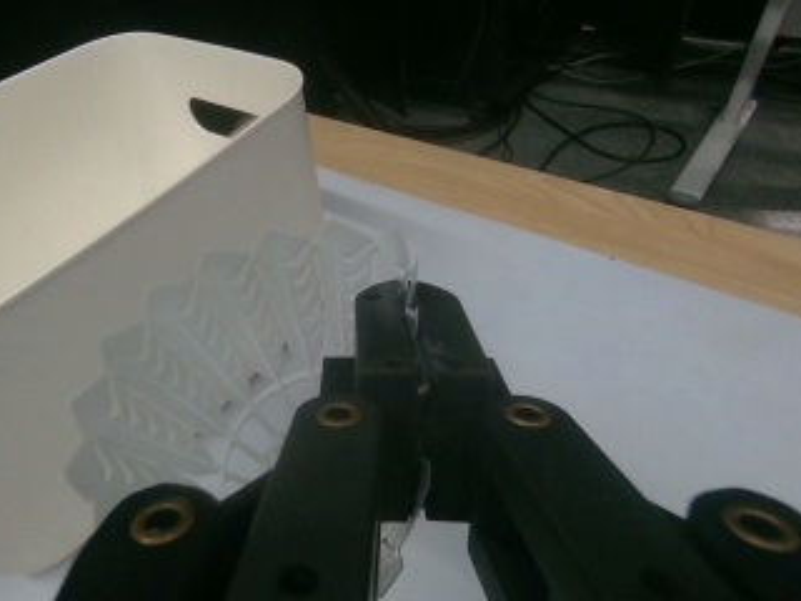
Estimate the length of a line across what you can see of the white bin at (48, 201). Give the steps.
Real size ≈ 28.4 cm
Opposite edges: (70, 53), (70, 552)
Size in the image = 552 - 53 = 499 px
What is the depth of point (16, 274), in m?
0.357
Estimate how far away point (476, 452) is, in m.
0.072
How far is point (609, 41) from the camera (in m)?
1.777
